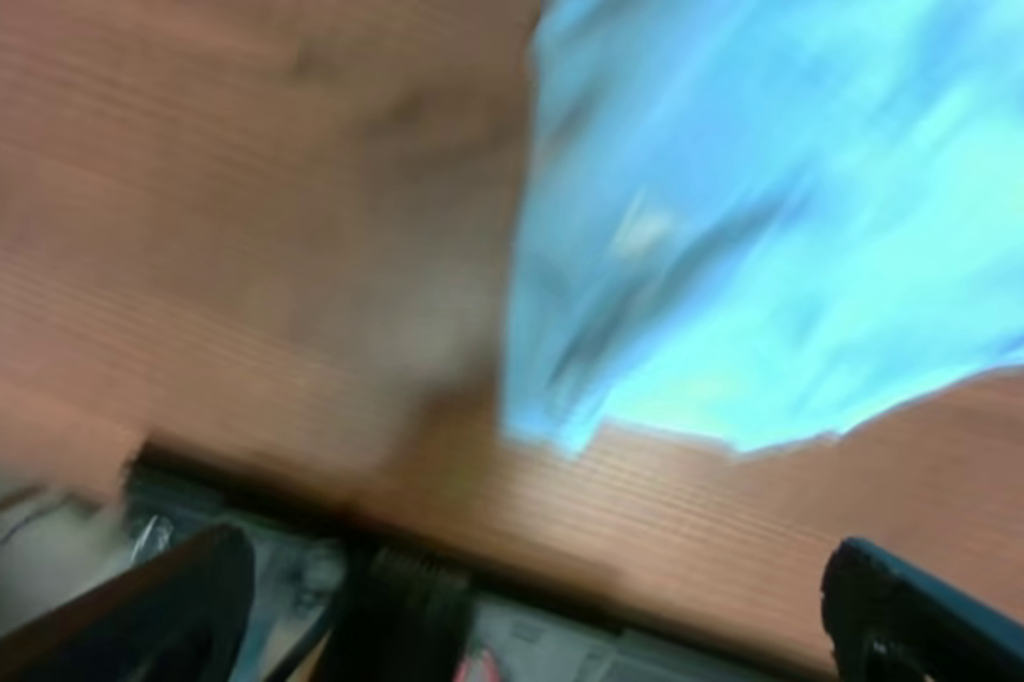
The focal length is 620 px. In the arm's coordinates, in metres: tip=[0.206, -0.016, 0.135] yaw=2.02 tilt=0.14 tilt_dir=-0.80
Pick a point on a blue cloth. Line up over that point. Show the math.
Blue cloth: pixel (833, 230)
Spot straight below the gripper: (594, 245)
Error right in the picture ~ 0.080 m
Error up in the picture ~ 0.010 m
Picture right, in the arm's axes = (cos(yaw), sin(yaw)) = (cos(2.02), sin(2.02)) = (-0.434, 0.901)
Picture up, in the arm's axes = (-sin(yaw), cos(yaw)) = (-0.901, -0.434)
Move = error right * picture right + error up * picture up = 0.080 * (-0.434, 0.901) + 0.010 * (-0.901, -0.434) = (-0.044, 0.068) m
New position = tip + move = (0.206, -0.016) + (-0.044, 0.068) = (0.162, 0.052) m
Distance to move = sqrt((-0.044)**2 + 0.068**2) = 0.081 m
Lined up before the move (within 0.02 m)? 0.081 >= 0.02, so no
